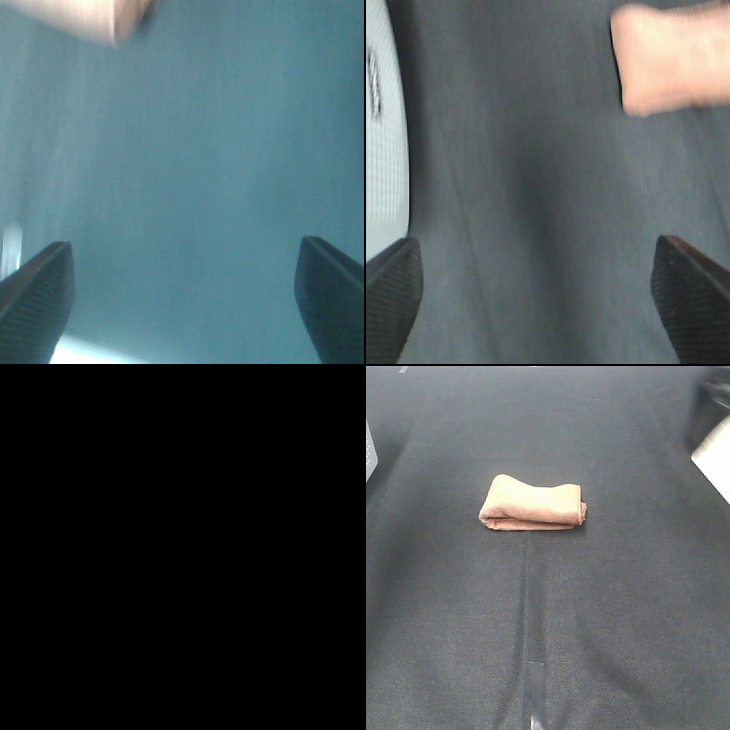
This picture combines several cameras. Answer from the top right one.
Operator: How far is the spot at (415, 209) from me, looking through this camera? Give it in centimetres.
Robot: 40.5 cm.
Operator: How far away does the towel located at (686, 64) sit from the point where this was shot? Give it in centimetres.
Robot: 42.0 cm.
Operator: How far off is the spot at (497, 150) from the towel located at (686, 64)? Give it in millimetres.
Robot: 186 mm.
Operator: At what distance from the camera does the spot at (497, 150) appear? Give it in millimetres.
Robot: 411 mm.
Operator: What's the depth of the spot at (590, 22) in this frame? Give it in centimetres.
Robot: 43.4 cm.
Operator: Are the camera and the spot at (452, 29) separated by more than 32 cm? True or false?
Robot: True.
